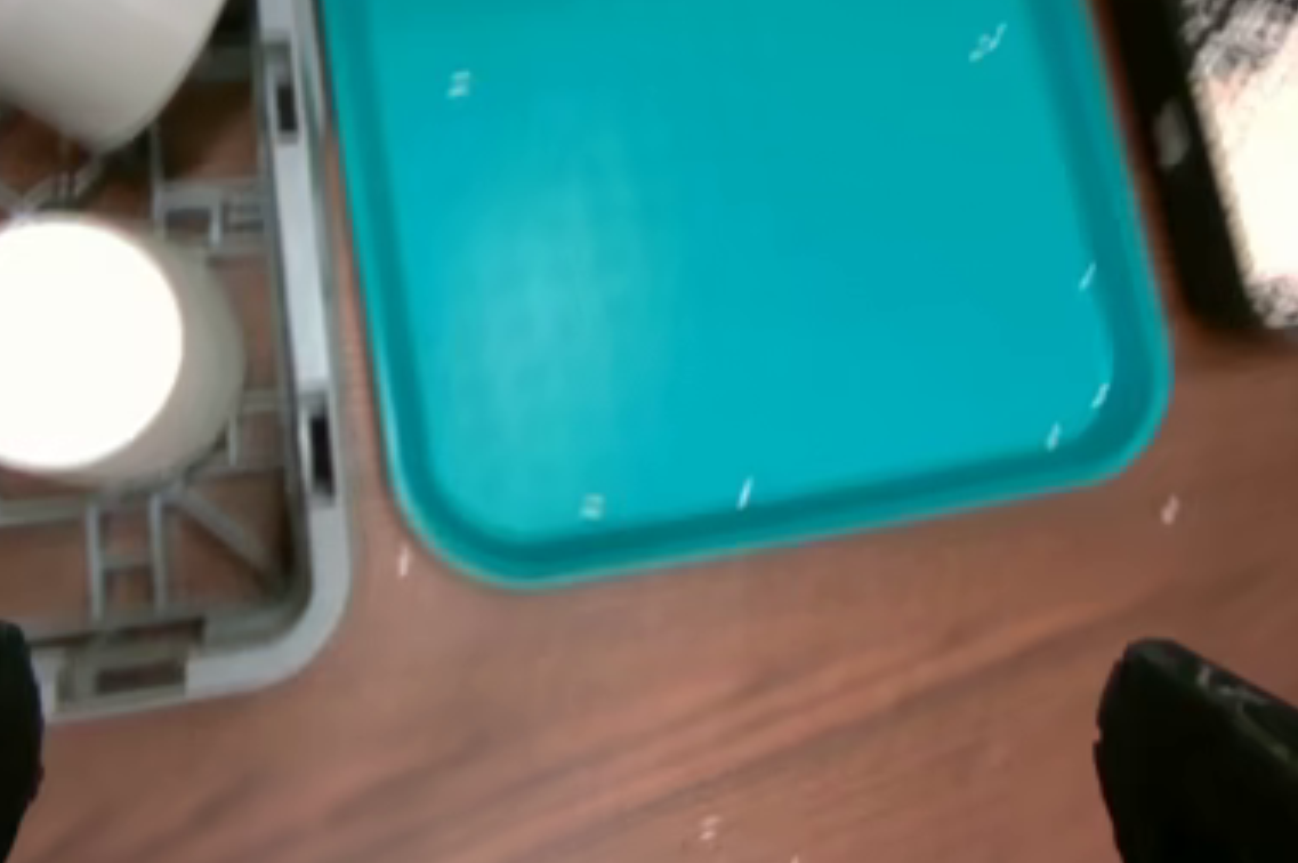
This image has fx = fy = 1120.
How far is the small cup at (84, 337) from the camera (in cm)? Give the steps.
Physical size ≈ 6.0 cm
Endpoints: (50, 477), (113, 224)
Size in the image = √((113 - 50)² + (477 - 224)²) = 261 px
Distance = focal length · physical size / size in the image = 1120 · 6.0 / 261 = 25.7 cm
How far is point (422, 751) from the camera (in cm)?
36.9
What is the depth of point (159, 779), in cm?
35.1
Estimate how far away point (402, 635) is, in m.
0.375
